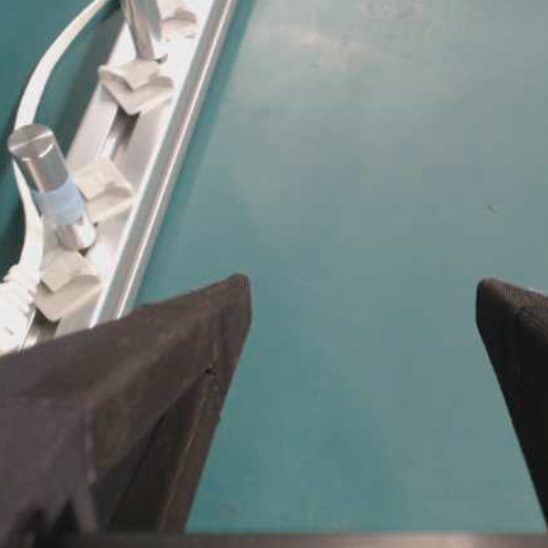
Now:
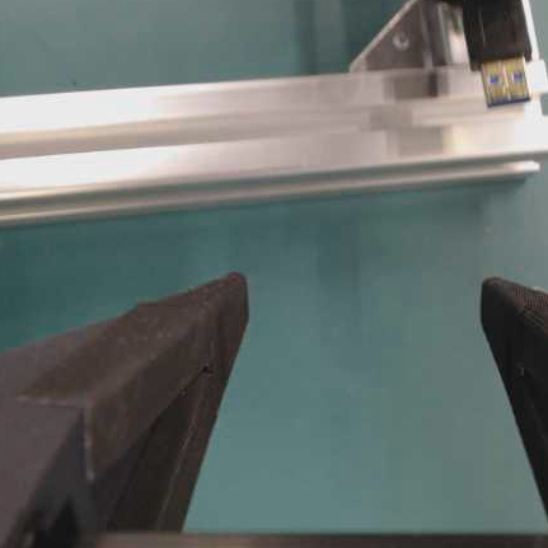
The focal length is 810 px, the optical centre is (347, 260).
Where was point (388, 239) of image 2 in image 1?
out of view
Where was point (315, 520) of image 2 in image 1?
out of view
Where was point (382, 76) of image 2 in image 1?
out of view
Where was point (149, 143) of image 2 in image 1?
out of view
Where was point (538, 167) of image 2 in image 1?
out of view
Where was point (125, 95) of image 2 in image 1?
out of view
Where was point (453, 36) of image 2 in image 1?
out of view
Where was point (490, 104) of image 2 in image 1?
out of view
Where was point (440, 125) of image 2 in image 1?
out of view
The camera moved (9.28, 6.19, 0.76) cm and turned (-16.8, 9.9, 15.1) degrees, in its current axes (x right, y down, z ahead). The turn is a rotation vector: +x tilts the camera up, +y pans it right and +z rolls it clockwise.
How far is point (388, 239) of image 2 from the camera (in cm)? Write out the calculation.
Same point in image 1: out of view, so can't triangulate
Depth by eye ≈ 26.2 cm
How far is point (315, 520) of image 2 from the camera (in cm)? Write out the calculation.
Same point in image 1: out of view, so can't triangulate
Depth by eye ≈ 24.1 cm
